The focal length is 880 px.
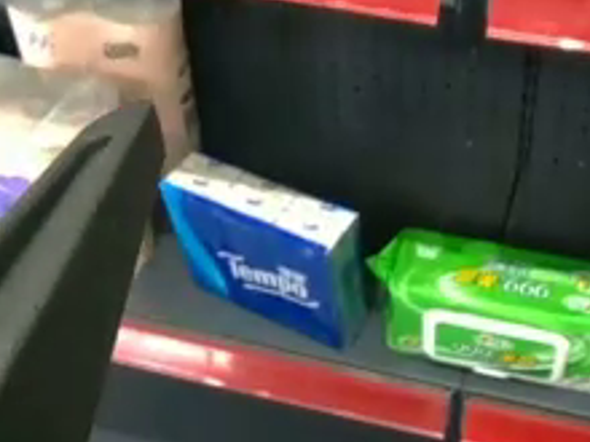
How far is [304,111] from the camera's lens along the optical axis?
0.887m

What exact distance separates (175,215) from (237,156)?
0.901 feet

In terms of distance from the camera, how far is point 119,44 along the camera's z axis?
69.7 centimetres

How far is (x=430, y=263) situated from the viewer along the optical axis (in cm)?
65.6

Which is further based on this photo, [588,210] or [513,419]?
[588,210]

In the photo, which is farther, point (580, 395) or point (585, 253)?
point (585, 253)

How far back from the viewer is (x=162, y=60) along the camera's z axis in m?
0.718

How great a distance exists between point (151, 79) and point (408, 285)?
10.49 inches

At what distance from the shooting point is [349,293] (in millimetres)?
678

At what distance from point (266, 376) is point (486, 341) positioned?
17.8 cm

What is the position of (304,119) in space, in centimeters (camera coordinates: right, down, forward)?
(1.0, -10.3, 89.5)

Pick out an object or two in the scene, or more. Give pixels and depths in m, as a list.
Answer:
- green wipes pack (508, 309): 0.626 m

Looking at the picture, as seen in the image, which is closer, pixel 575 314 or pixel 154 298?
pixel 575 314

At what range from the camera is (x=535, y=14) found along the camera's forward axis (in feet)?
1.368

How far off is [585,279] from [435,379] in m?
0.140

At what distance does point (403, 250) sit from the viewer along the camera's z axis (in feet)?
2.183

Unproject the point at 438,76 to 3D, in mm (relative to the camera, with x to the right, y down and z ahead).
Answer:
(132, -134, 801)

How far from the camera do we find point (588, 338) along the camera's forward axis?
0.617 m
